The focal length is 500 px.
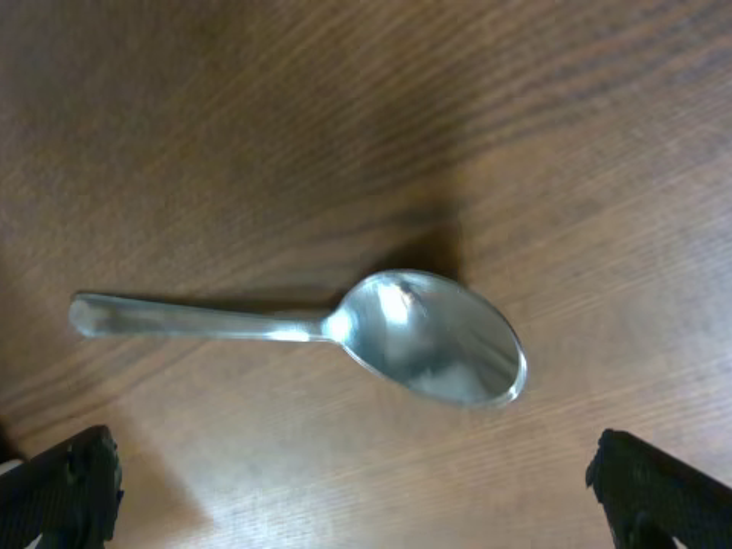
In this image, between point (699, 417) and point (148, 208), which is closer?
point (699, 417)

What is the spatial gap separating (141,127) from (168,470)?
0.153 meters

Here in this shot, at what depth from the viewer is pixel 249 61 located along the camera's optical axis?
0.155m

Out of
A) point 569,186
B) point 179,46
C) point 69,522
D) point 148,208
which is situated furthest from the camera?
point 148,208

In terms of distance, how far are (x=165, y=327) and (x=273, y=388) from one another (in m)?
0.052

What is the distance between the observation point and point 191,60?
0.528 feet

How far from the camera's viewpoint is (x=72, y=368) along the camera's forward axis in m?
0.227

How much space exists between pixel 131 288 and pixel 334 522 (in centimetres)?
12.7

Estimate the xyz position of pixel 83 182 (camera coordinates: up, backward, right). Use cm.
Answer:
(3.6, -19.1, -11.2)

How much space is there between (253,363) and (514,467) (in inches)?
3.98

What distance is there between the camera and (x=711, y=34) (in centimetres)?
11.7

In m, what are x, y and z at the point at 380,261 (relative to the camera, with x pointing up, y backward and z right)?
(0.004, -0.161, 0.005)

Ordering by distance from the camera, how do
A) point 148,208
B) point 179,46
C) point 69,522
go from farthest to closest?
1. point 148,208
2. point 179,46
3. point 69,522

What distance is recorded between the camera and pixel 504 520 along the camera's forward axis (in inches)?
6.92

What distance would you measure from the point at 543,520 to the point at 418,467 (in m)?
0.045

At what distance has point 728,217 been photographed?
127mm

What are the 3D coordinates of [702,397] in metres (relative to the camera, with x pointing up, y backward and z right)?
(-0.035, -0.142, 0.096)

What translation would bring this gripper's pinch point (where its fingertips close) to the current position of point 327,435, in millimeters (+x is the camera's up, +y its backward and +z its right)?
(-27, -95, -13)

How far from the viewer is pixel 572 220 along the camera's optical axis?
0.456ft

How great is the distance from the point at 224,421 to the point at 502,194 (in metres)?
0.144

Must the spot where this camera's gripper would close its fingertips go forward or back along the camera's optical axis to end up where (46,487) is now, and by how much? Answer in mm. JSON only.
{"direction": "back", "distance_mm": 23}

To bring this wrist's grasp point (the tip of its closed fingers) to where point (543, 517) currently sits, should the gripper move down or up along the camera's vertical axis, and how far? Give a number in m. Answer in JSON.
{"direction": "down", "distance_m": 0.049}

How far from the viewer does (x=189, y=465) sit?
220 millimetres

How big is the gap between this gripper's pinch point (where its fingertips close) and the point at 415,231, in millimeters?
78

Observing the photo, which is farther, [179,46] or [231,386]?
[231,386]

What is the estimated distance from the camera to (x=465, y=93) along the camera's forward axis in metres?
0.138
